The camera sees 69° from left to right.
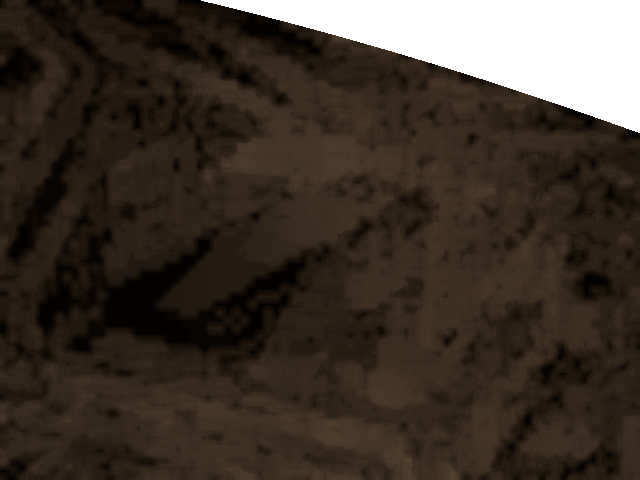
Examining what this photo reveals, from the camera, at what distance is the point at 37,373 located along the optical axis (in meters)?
0.228

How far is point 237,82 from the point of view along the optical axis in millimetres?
158

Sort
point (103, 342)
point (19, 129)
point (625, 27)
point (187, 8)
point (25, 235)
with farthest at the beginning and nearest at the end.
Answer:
point (625, 27)
point (103, 342)
point (25, 235)
point (19, 129)
point (187, 8)

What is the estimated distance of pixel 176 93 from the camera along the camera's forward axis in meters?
0.164

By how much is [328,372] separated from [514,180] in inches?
4.88

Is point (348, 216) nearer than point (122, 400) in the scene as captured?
Yes

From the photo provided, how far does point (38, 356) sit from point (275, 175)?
0.153 m

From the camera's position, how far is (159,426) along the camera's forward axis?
241 mm

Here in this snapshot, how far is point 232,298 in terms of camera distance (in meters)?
0.209

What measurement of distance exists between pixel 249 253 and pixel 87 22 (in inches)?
3.93

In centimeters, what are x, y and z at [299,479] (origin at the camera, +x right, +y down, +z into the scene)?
(-1.1, 12.5, 24.2)

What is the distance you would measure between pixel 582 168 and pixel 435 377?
0.374ft

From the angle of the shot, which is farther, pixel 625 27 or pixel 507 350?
pixel 625 27

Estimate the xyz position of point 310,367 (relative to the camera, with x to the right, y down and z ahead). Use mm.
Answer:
(-5, 62, 226)

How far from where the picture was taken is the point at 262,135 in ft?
0.555

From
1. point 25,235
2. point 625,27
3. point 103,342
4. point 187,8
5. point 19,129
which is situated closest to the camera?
point 187,8

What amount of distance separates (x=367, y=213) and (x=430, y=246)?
29 millimetres

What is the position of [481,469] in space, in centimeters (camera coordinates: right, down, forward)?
(7.6, 10.8, 21.8)

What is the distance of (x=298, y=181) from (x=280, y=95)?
3.3 cm

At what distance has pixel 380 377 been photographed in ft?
0.740

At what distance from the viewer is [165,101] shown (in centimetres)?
16.6

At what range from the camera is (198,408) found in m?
0.242
